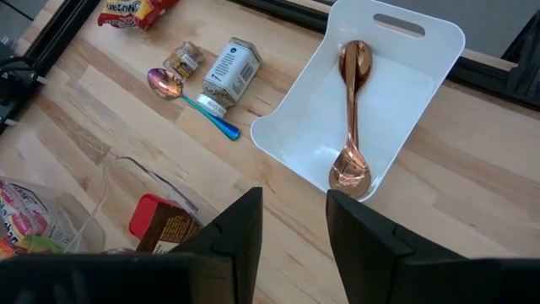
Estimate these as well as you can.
Looking through the camera, the white tray at column 384, row 110 is about 32.8 centimeters away.
The vector from the white tray at column 384, row 110 to point column 18, row 108 has a length of 70.5 centimeters.
The z-distance from the camera to point column 166, row 131 is 43.3 centimeters.
The estimated distance from point column 96, row 169 to point column 166, row 131 is 14.5 centimeters.
Between point column 237, row 274 and point column 75, row 49, the more distant from the lens is point column 75, row 49.
Relative to the camera, point column 18, row 108 sits at a depth of 56.7 centimeters.
